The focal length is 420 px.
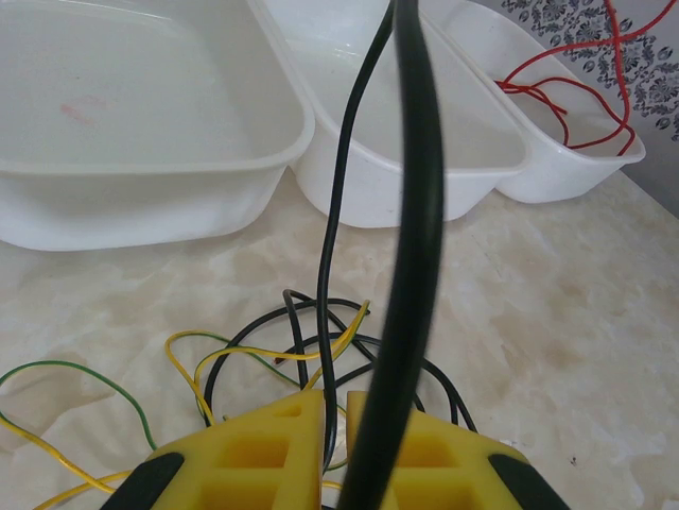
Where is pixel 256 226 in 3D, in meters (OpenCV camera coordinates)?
(-0.043, -0.018, 0.239)

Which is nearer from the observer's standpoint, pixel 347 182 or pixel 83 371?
pixel 83 371

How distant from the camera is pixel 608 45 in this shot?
533 mm

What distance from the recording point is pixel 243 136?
0.269 m

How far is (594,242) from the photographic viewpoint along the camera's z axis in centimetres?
36.7

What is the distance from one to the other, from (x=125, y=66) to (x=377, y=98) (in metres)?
0.202

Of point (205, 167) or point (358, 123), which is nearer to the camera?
point (205, 167)

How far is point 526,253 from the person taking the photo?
1.050 feet

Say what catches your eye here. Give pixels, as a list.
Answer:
- black cable (335, 213)

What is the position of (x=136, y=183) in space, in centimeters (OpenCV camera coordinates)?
(-7.2, -2.8, 15.2)

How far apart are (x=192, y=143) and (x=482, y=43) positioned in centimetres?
38.2

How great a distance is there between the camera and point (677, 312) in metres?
0.348

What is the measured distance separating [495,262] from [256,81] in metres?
0.203

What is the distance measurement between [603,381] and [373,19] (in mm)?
348

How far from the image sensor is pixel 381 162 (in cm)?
20.6

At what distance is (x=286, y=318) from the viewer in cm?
21.1

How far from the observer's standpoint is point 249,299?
209mm

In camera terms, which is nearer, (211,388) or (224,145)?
(211,388)
